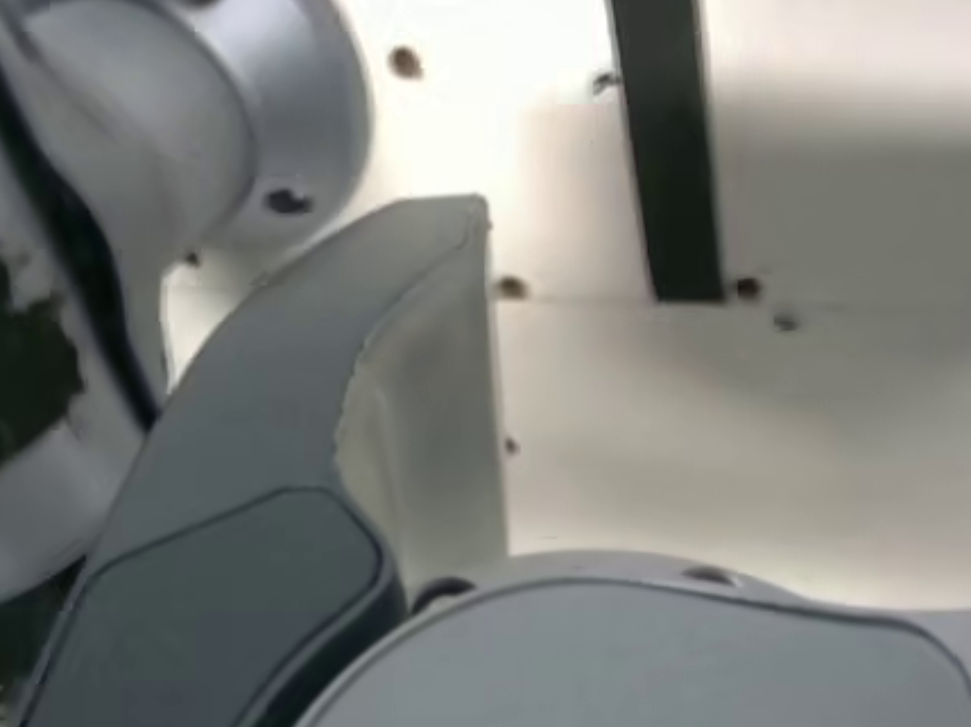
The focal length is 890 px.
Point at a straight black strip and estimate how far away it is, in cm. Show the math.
Location: (648, 16)
Edges: (612, 26), (699, 15)
Size in pixels = √((699 - 612)² + (26 - 15)²) = 88 px
Actual size ≈ 1.9 cm
Distance from the camera = focal length × actual size / size in pixels = 890 × 1.9 / 88 = 19.2 cm
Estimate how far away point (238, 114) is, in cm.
21.3
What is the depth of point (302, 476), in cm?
7.4
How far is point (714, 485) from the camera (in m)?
0.274
